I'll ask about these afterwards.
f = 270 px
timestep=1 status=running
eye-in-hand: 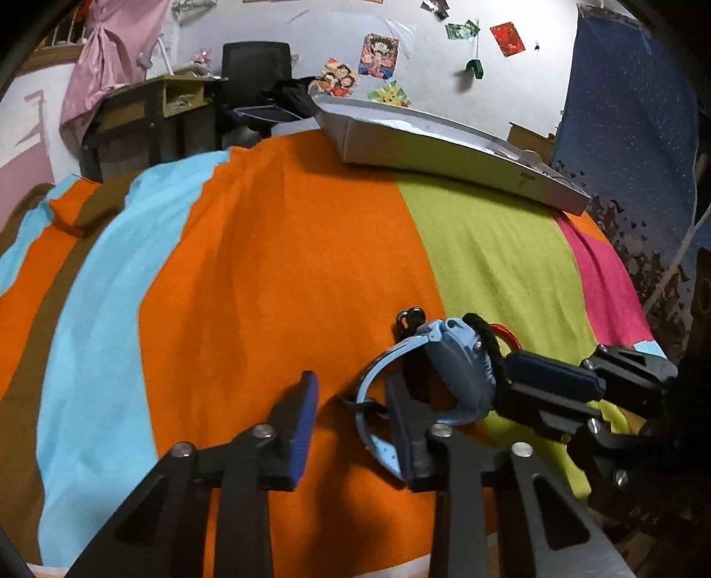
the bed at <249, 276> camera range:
14.8 centimeters
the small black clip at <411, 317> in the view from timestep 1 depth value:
14.5 centimeters
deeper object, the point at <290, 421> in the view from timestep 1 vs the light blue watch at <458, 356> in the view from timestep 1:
the light blue watch at <458, 356> in the view from timestep 1
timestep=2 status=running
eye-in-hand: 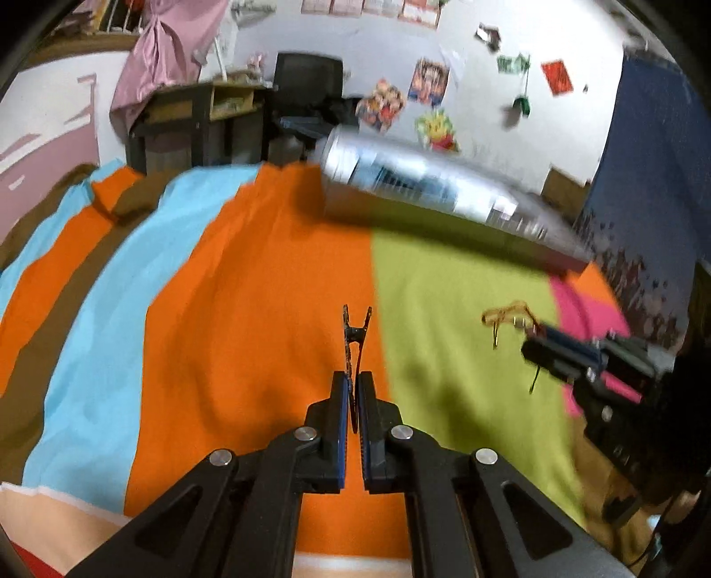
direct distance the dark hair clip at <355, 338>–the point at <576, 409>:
29.2 centimeters
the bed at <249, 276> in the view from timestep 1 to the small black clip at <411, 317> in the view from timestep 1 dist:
9.4 centimeters
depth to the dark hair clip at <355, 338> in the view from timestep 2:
14.0 centimeters
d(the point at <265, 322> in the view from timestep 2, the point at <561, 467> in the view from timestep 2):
32.0 centimeters
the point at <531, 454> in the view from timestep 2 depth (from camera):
18.7 centimeters
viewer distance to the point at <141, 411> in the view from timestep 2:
15.4 centimeters
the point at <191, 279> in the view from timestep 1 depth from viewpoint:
15.2 centimeters
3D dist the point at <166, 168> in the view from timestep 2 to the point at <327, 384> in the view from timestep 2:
115.2 centimeters
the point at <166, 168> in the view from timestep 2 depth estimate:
80.7 centimeters
